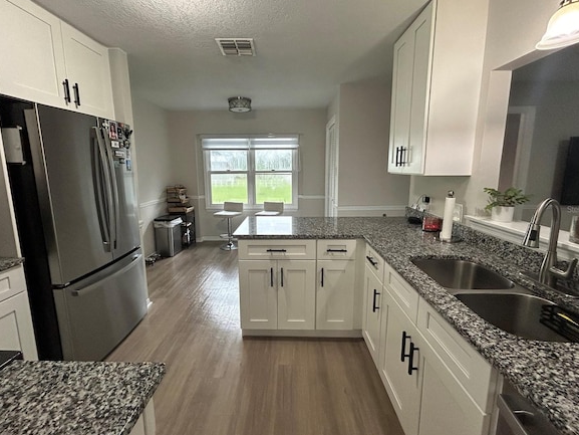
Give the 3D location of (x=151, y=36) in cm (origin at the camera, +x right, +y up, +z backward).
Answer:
(-108, 141, -200)

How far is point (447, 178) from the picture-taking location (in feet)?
6.93

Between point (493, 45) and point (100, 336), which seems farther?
point (100, 336)

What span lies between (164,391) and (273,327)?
2.87 ft

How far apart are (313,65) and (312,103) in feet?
5.95

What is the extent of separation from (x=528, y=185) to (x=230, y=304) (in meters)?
3.07

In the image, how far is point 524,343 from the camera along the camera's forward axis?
810mm

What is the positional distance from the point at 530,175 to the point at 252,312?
108 inches

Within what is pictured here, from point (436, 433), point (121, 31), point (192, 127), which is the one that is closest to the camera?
point (436, 433)

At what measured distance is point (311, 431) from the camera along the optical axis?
1511 millimetres

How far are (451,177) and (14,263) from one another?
2884 millimetres

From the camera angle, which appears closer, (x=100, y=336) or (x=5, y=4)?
(x=5, y=4)

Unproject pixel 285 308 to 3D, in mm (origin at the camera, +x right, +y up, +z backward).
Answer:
(-37, -751, -2226)

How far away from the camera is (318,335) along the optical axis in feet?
7.56

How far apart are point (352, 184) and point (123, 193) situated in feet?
8.58

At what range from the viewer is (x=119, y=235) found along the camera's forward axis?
214cm

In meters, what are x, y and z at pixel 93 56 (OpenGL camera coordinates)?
(-1.57, 1.29, -2.05)

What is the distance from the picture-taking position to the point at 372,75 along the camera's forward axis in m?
3.00

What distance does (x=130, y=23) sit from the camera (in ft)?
5.95

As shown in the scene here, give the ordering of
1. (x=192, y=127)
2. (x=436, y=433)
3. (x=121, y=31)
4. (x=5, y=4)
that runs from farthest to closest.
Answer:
(x=192, y=127) > (x=121, y=31) > (x=5, y=4) > (x=436, y=433)

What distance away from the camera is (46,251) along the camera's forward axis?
5.25 feet

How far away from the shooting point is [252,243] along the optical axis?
83.7 inches

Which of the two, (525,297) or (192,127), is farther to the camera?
(192,127)
